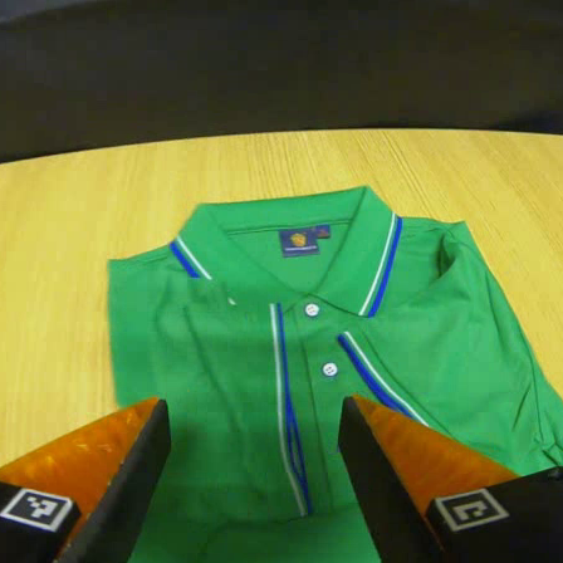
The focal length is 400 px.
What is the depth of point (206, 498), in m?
0.17
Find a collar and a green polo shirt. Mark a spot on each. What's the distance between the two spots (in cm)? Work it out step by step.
Collar: at (353, 280), depth ≈ 26.6 cm
Green polo shirt: at (309, 302), depth ≈ 25.6 cm
Difference in the image plane ≈ 3.4 cm
Depth difference = 26.6 - 25.6 = 1.0 cm
Distance = √(difference in the image plane² + depth difference²) = √(3.4² + 1.0²) = 3.5 cm
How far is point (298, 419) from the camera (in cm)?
20.7
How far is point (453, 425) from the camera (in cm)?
19.4
